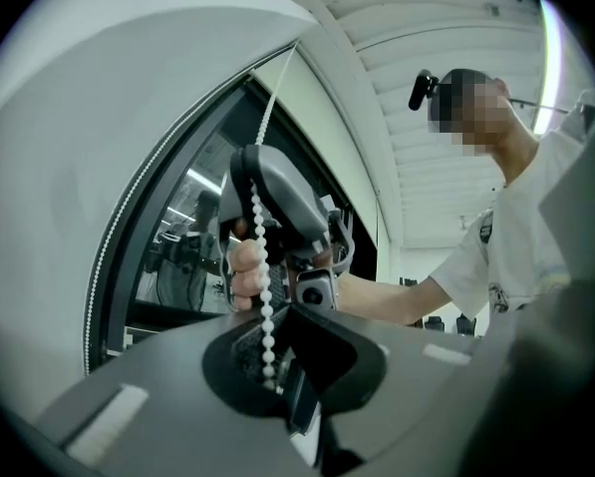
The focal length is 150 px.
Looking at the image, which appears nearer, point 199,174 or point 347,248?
point 347,248

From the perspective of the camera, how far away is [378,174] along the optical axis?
4.303 ft

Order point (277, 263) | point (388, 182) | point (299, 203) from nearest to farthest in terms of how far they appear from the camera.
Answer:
1. point (299, 203)
2. point (277, 263)
3. point (388, 182)

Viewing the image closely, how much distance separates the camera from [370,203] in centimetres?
123.8

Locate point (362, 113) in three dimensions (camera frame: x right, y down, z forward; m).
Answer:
(0.463, -0.868, 0.815)

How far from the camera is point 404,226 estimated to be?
8.104 feet

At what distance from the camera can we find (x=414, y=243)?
2.951 m

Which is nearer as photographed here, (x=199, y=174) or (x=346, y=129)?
(x=199, y=174)

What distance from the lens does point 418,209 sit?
197.9 cm

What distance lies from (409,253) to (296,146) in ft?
11.993

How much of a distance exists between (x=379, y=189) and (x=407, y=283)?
189.4cm

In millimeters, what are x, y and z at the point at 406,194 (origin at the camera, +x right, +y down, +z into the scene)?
(1511, -599, 1788)

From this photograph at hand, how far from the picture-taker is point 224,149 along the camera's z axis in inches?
10.43

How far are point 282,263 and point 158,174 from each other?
0.758 feet

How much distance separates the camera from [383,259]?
5.634 feet

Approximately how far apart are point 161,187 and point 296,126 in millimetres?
454

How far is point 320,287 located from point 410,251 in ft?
12.759

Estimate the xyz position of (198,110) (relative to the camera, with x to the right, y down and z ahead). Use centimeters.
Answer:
(-18.3, -23.9, 19.3)

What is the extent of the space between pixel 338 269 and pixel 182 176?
0.274m

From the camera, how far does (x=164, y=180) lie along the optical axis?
0.176 metres

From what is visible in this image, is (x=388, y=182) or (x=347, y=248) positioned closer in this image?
(x=347, y=248)

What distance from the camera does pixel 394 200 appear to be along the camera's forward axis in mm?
1675

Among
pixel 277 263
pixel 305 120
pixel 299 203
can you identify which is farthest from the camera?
pixel 305 120
